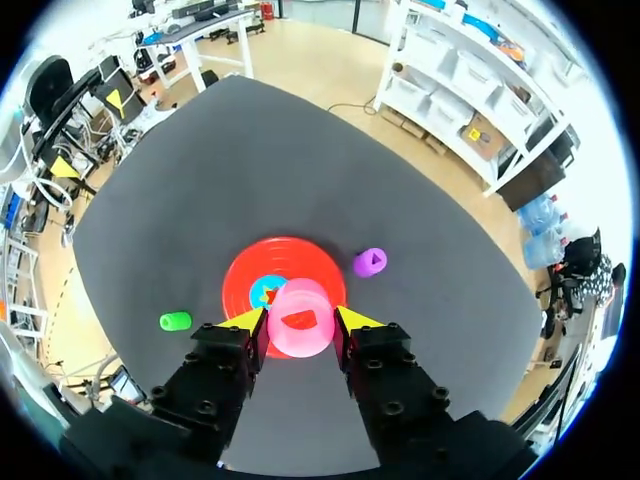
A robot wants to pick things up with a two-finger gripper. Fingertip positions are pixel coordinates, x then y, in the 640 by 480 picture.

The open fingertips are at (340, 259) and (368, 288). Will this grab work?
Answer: No

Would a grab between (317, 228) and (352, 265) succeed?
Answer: No

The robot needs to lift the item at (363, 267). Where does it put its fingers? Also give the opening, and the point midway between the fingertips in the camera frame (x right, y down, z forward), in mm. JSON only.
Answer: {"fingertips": [[358, 247], [376, 280]], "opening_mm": 52, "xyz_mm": [81, 42, 280]}

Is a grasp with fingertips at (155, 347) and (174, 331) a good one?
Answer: No

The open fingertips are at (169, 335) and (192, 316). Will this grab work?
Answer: Yes

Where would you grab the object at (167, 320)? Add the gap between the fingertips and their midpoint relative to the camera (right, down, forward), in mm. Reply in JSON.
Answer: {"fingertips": [[174, 306], [181, 336]], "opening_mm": 46, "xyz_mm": [-190, 128, 247]}

